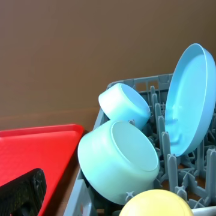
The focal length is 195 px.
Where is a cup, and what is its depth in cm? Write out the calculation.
Pixel: (154, 204)
Edge pixels: (127, 202), (186, 202)
Size in pixels = 186 - 127 = 59 px
Real size ≈ 4.7 cm
Depth = focal length × real size / size in pixels = 195 × 4.7 / 59 = 15.5 cm
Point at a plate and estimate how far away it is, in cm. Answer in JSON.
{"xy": [191, 99], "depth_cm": 35.6}
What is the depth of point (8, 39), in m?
0.562
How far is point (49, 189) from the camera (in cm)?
34.6
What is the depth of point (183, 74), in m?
0.384
